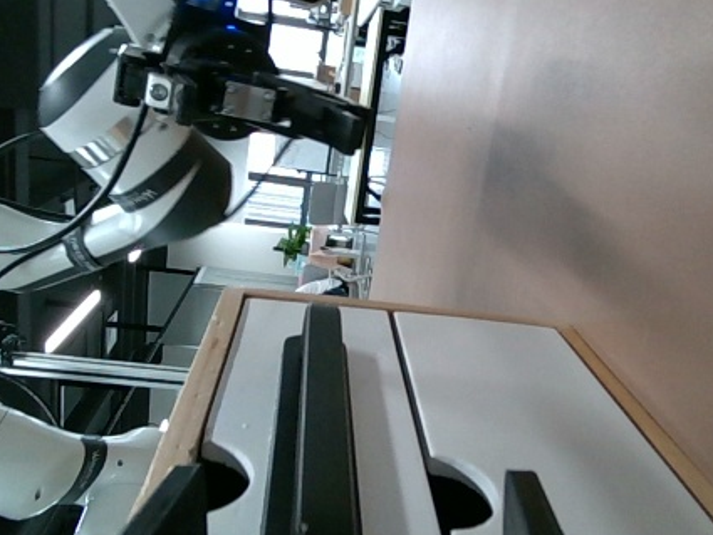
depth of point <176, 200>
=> That's 21.1 inches.
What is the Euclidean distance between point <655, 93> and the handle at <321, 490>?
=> ~10.2 inches
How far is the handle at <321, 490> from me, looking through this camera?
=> 6.7 inches from the camera.
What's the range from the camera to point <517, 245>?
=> It's 19.9 inches away.
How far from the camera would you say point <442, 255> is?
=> Point <442, 255> sits about 29.9 inches away.
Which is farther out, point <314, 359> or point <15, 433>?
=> The farther one is point <15, 433>.
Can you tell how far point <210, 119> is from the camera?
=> That's 17.3 inches.
